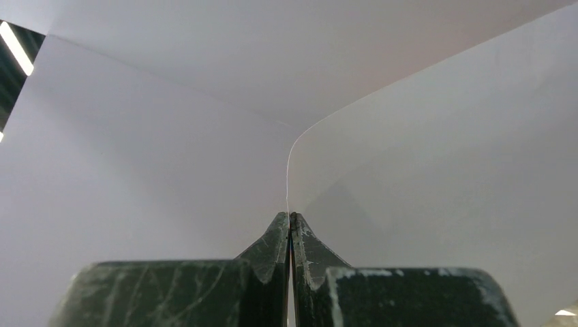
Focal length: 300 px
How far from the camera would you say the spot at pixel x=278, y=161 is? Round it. About 106cm.
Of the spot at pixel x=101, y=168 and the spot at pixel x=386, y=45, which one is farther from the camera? The spot at pixel x=101, y=168, it's more distant.
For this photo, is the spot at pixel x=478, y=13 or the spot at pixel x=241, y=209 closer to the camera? Closer: the spot at pixel x=478, y=13
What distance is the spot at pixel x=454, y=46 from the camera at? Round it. Approximately 58cm.
